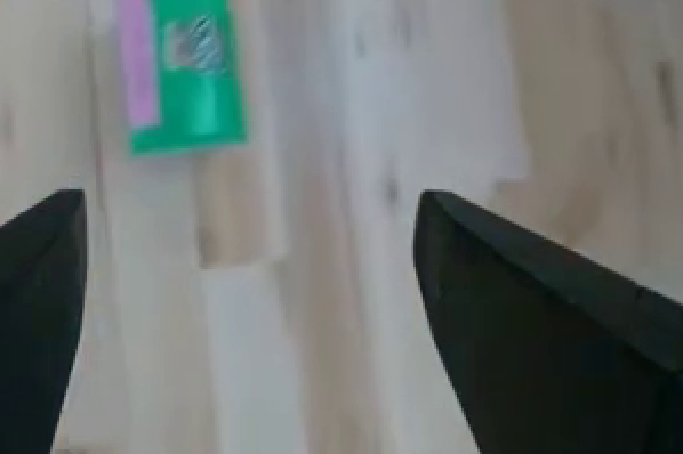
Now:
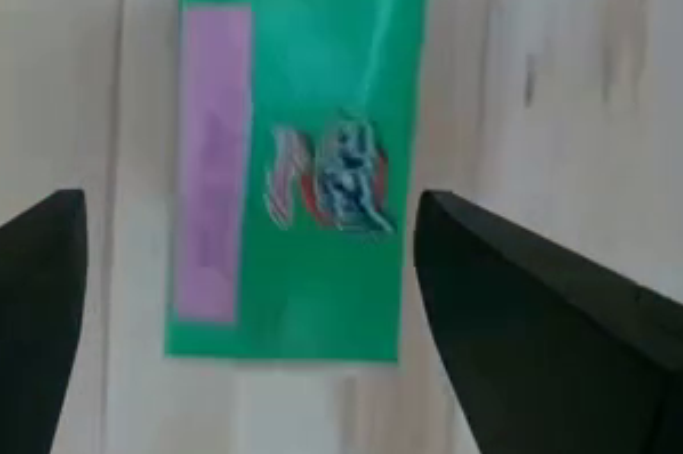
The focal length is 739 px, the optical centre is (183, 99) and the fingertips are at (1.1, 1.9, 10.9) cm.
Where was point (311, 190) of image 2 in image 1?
[187, 50]
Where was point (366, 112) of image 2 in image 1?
[210, 9]
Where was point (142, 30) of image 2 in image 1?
[104, 46]
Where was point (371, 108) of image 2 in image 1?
[212, 7]
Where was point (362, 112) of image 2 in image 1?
[208, 10]
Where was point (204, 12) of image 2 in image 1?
out of view
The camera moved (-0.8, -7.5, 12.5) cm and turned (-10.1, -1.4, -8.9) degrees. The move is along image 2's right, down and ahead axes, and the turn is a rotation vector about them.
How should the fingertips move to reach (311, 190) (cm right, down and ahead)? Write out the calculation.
Same point in image 1: (187, 50)
Lens distortion: small
Without the rotation = (187, 50) rotated by (10.1, 1.4, 8.9) degrees = (223, -81)
Shift in y = -81 − 190 = -271 px
Pixels from centre = -81 − 99 = -180 px
Depth = (focal length × move down − pixels from centre × move ahead) / shift = (739 × (-7.5) − (-180) × 12.5) / (-271) = (-5542.5 − (-2250)) / (-271) = -3292.5 / (-271) = 12.1 cm
Right of the camera = (x − centre x) × depth / focal length = (311 − 183) × 12.1 / 739 = 2.1 cm
Down from the camera = (y − centre y) × depth / focal length = (190 − 99) × 12.1 / 739 = 1.5 cm
From the fingertips = (right, down, depth) − fingertips = (2.1, 1.5, 12.1) − (1.1, 1.9, 10.9) = (1.0, -0.4, 1.2) cm
Between the fingers? maybe
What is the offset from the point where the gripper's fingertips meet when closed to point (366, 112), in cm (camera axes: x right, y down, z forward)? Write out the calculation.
Same point in image 1: (210, 9)
Lens distortion: small
Without the rotation = (210, 9) rotated by (10.1, 1.4, 8.9) degrees = (254, -120)
Shift in y = -120 − 112 = -232 px
Pixels from centre = -120 − 99 = -219 px
Depth = (focal length × move down − pixels from centre × move ahead) / shift = (739 × (-7.5) − (-219) × 12.5) / (-232) = (-5542.5 − (-2737.5)) / (-232) = -2805 / (-232) = 12.1 cm
Right of the camera = (x − centre x) × depth / focal length = (366 − 183) × 12.1 / 739 = 3.0 cm
Down from the camera = (y − centre y) × depth / focal length = (112 − 99) × 12.1 / 739 = 0.2 cm
From the fingertips = (right, down, depth) − fingertips = (3.0, 0.2, 12.1) − (1.1, 1.9, 10.9) = (1.9, -1.7, 1.2) cm
Between the fingers? no
